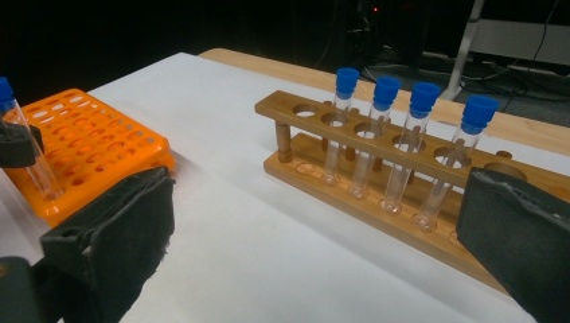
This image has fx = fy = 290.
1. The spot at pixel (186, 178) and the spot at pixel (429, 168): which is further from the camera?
My answer is the spot at pixel (186, 178).
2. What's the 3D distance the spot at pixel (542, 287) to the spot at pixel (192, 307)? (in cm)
It's about 21.5 cm.
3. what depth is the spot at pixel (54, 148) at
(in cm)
Roughly 30.6 cm from the viewpoint.
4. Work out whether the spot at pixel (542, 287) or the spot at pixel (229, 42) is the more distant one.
The spot at pixel (229, 42) is farther.
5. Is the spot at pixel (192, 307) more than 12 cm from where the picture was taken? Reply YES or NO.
YES
